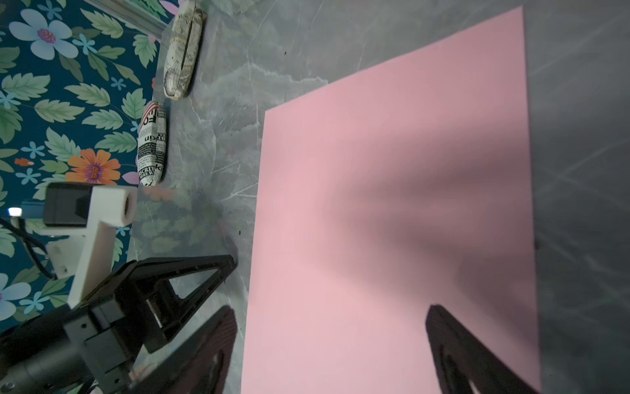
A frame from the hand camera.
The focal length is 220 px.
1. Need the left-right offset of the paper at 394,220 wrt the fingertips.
42 millimeters to the right.
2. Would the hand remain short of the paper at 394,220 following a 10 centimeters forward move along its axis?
No.
